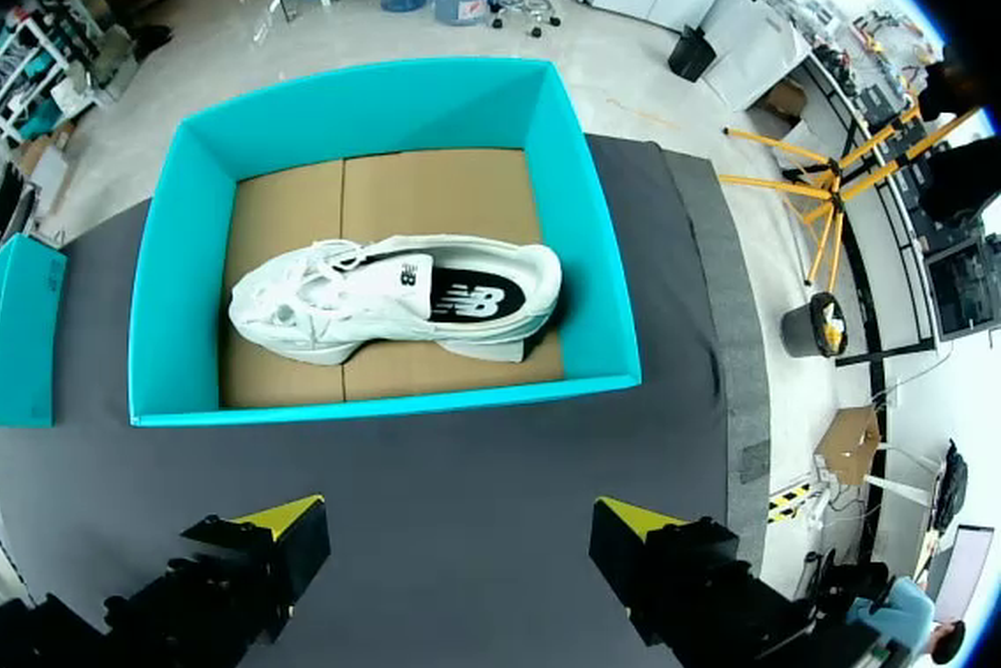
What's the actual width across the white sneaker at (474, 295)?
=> Roughly 7.6 cm
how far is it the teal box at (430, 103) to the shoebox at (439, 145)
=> Roughly 7.2 cm
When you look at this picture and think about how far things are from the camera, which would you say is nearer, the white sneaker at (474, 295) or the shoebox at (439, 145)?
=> The white sneaker
